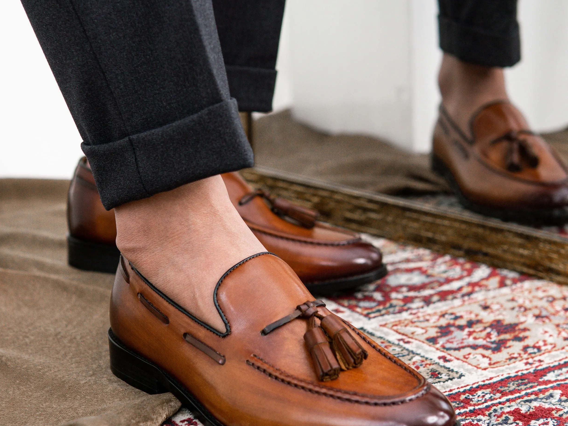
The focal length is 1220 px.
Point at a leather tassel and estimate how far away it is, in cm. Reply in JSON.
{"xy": [321, 354], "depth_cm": 87.0}
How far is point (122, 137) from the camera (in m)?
0.899
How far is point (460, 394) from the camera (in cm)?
99.0
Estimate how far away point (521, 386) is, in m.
1.001
